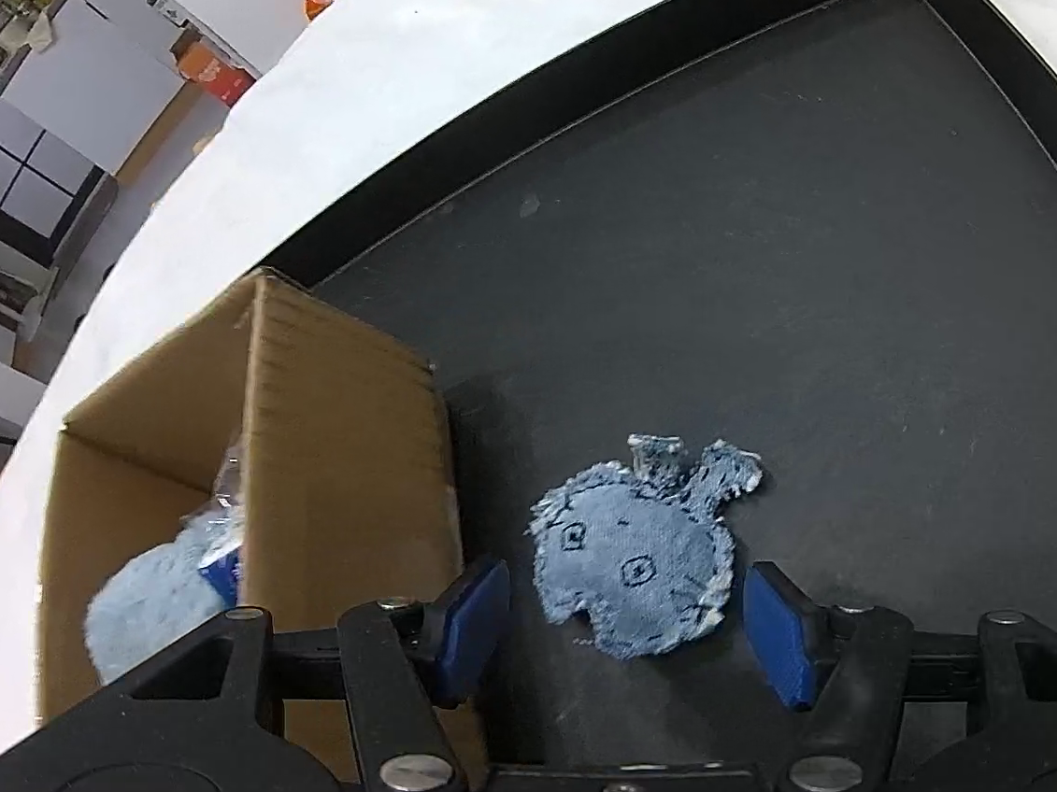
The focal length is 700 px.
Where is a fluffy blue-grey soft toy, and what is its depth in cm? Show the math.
Location: (632, 545)
Endpoints: (603, 650), (662, 437)
Size in the image = √((662 − 603)² + (650 − 437)²) = 221 px
Real size ≈ 6.0 cm
Depth = focal length × real size / size in the image = 700 × 6.0 / 221 = 19.0 cm
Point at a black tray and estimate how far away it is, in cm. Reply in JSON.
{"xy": [808, 217], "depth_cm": 20.9}
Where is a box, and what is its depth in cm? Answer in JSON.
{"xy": [347, 473], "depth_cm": 17.9}
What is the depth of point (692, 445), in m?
0.20
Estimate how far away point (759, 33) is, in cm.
24.3
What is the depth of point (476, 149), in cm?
27.3
